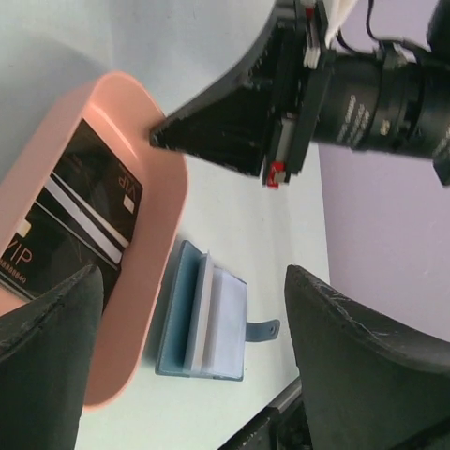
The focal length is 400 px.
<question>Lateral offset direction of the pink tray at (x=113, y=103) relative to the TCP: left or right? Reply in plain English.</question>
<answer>The side of the gripper that the pink tray at (x=113, y=103) is on is the left.</answer>
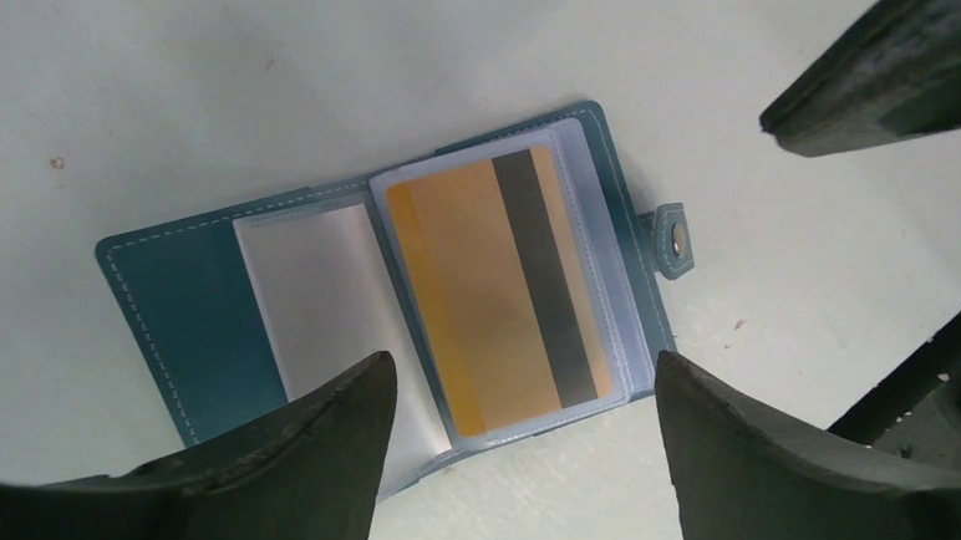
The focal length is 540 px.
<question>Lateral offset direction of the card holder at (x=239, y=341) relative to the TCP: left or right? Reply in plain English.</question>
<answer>The side of the gripper that the card holder at (x=239, y=341) is on is the left.</answer>
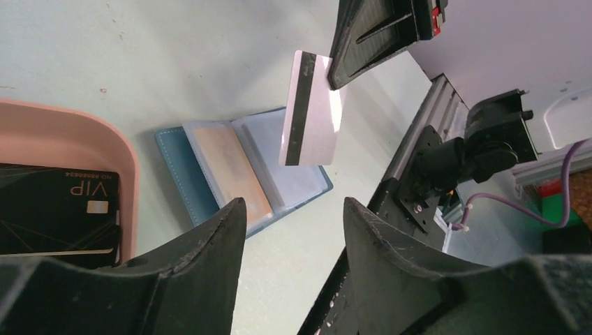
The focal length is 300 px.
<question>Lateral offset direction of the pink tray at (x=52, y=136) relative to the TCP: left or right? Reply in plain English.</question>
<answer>The side of the gripper that the pink tray at (x=52, y=136) is on is the left.</answer>
